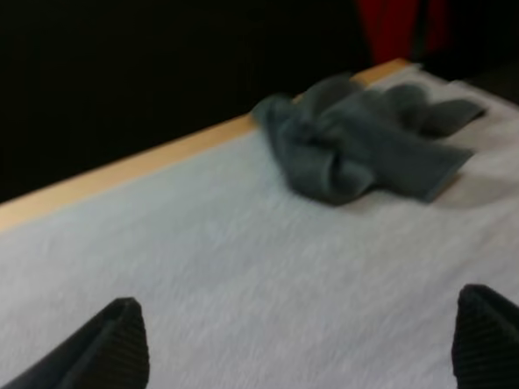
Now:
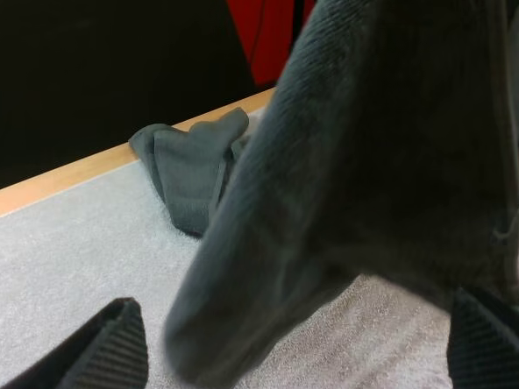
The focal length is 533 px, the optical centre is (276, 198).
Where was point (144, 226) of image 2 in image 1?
[261, 188]
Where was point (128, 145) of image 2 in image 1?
[250, 115]
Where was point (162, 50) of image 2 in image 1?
[286, 34]
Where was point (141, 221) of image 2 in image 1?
[258, 184]
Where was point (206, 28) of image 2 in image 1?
[329, 11]
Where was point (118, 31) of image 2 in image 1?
[245, 16]
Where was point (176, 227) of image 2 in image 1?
[291, 188]
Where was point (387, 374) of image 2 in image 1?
hidden
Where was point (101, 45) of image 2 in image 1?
[229, 30]
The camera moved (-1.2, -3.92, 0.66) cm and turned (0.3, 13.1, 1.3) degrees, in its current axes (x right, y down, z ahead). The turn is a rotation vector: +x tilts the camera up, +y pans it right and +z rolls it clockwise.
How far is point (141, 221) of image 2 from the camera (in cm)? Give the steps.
In image 1: (258, 184)
Lens distortion: small
Corrected for the turn = (258, 184) rotated by (-0.3, -13.1, -1.3) degrees = (133, 188)
Parallax in y = 188 - 221 = -33 px
Pixels from centre = 188 - 198 = -10 px
Depth = (focal length * move down - pixels from centre * move ahead) / parallax = (533 * (-3.92) - (-10) * 0.66) / (-33) = (-2089.36 - (-6.6)) / (-33) = -2082.76 / (-33) = 63.1 cm
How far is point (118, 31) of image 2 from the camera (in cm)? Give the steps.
In image 1: (245, 16)
Lens distortion: small
Corrected for the turn = (245, 16) rotated by (-0.3, -13.1, -1.3) degrees = (115, 14)
Parallax in y = 14 - 31 = -17 px
Pixels from centre = 14 - 198 = -184 px
Depth = (focal length * move down - pixels from centre * move ahead) / parallax = (533 * (-3.92) - (-184) * 0.66) / (-17) = (-2089.36 - (-121.44)) / (-17) = -1967.92 / (-17) = 115.8 cm
